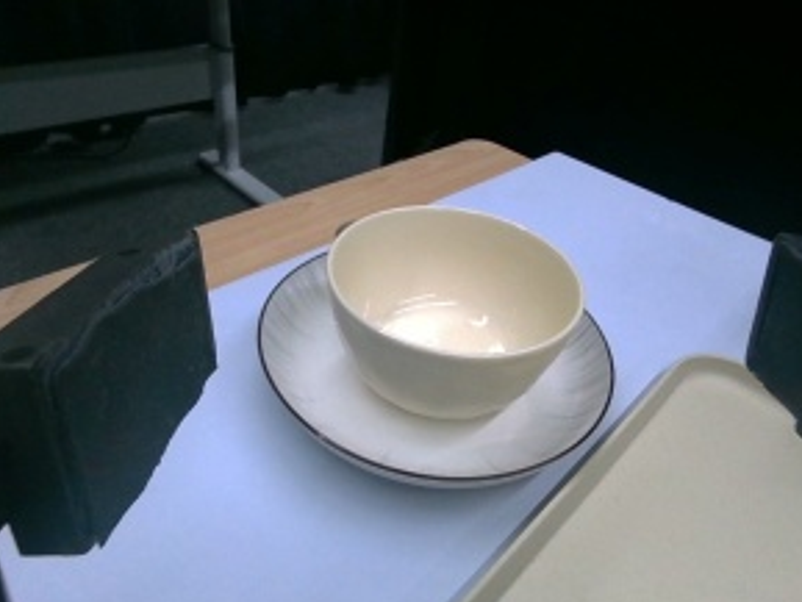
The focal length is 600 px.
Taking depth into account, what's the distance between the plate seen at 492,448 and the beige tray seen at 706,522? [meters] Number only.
0.101

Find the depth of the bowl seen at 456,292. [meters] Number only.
0.350

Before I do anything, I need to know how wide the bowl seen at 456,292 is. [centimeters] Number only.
11.3

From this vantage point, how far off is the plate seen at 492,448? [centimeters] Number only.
28.5

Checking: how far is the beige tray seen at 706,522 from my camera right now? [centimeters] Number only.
27.1

